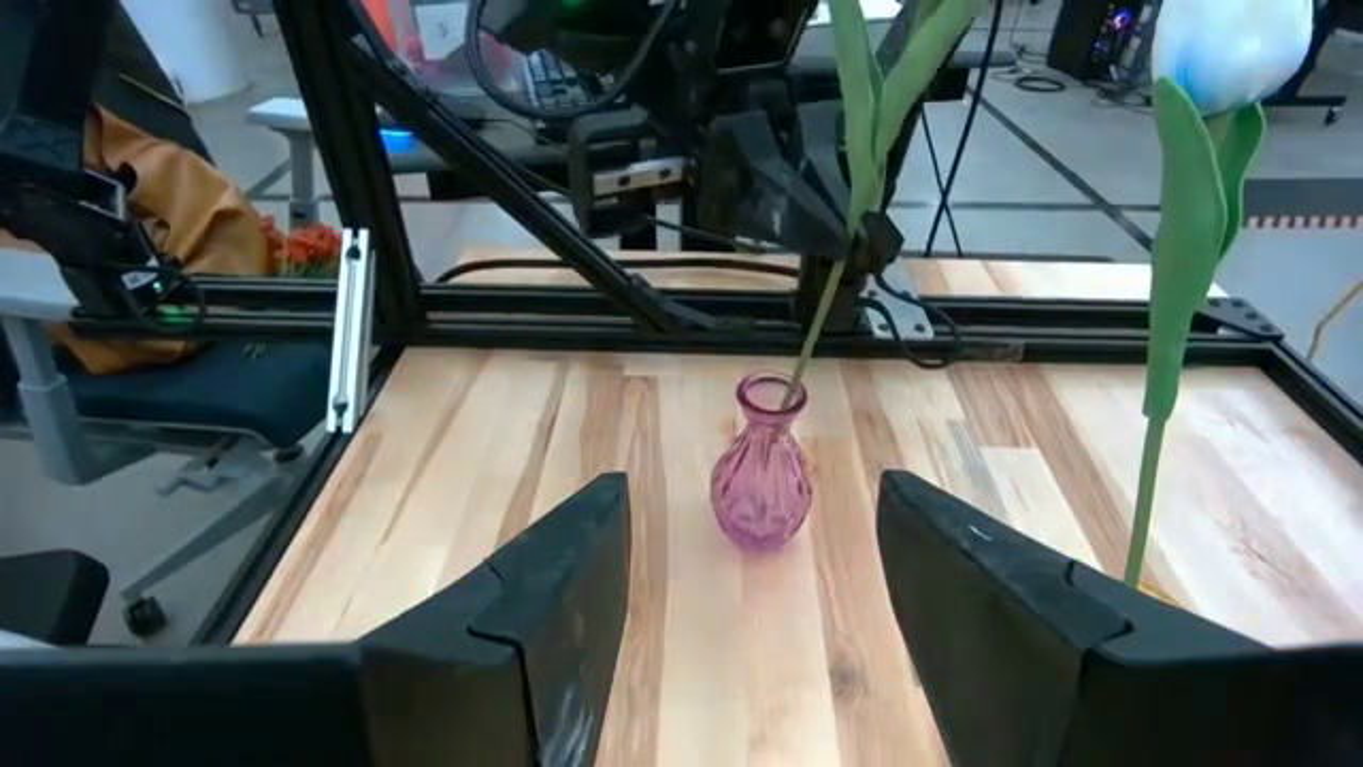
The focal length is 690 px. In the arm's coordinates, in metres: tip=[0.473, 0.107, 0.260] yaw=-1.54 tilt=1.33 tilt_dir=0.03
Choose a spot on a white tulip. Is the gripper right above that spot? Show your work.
White tulip: pixel (1232, 43)
Spot straight below the gripper: below the image
Error right in the image ~ 0.123 m
Error up in the image ~ 0.108 m
Image right, in the arm's axes = (cos(yaw), sin(yaw)) = (cos(-1.54), sin(-1.54)) = (0.031, -1.000)
Image up, in the arm's axes = (-sin(yaw), cos(yaw)) = (1.000, 0.031)
Move = error right * image right + error up * image up = 0.123 * (0.031, -1.000) + 0.108 * (1.000, 0.031) = (0.112, -0.120) m
Target = tip + move = (0.473, 0.107) + (0.112, -0.120) = (0.585, -0.013) m
Distance to move = sqrt(0.112**2 + (-0.120)**2) = 0.164 m
Lined up (within 0.02 m)? 0.164 >= 0.02, so no
